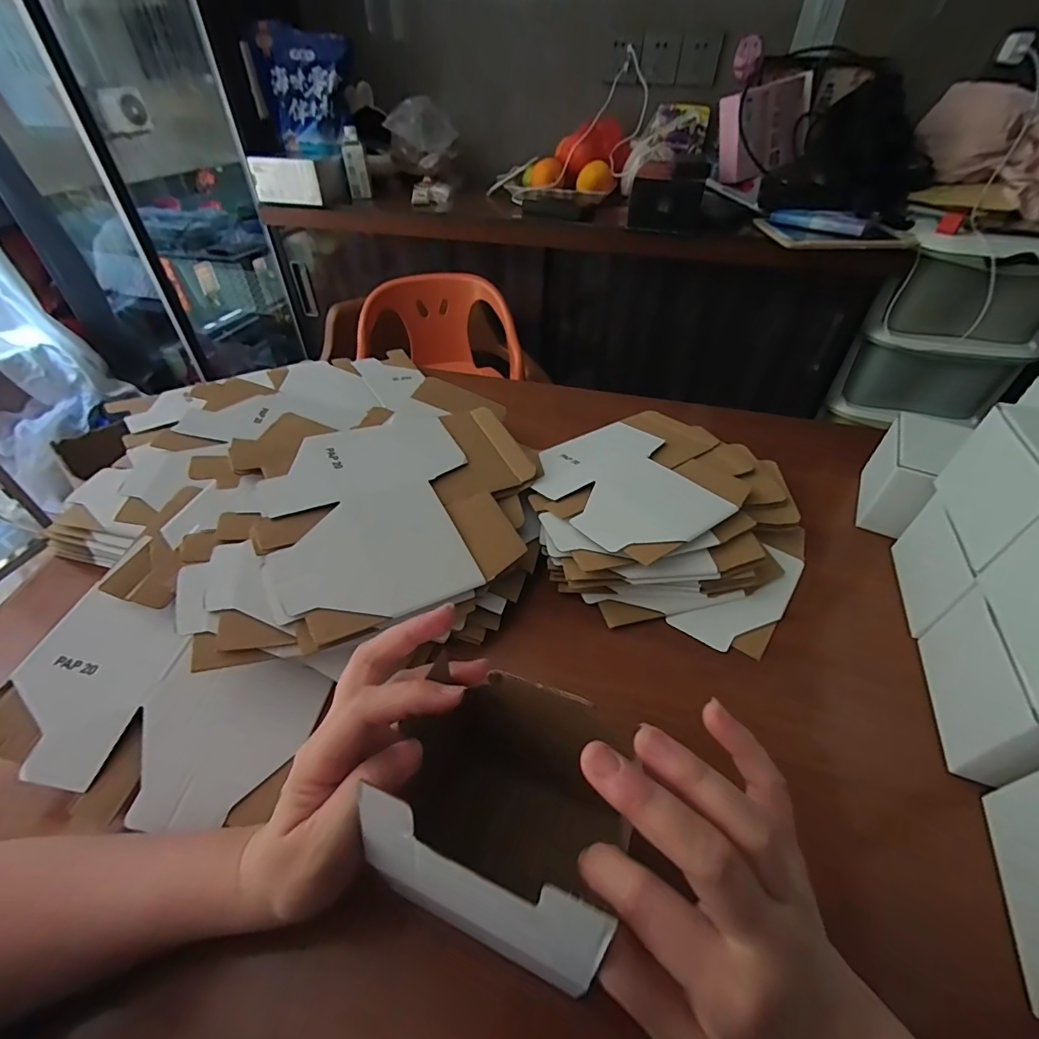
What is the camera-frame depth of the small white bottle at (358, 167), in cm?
113.7
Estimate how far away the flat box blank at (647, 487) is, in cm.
48.5
